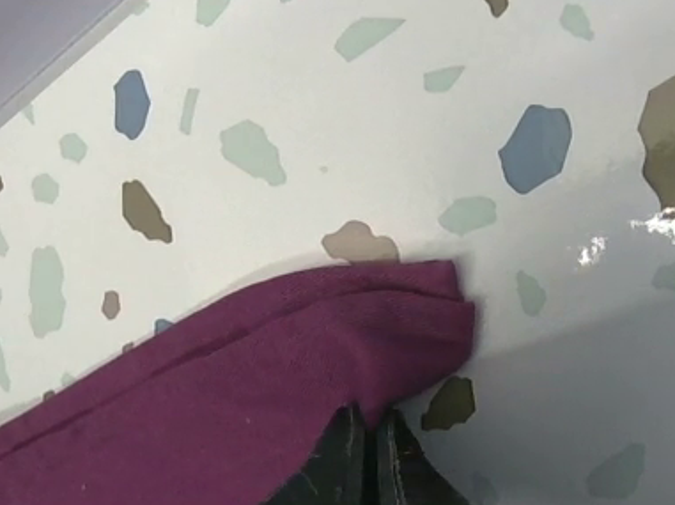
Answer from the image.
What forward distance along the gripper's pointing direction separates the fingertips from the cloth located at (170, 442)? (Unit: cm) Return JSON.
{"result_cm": 1.2}
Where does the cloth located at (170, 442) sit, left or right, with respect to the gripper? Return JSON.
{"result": "left"}
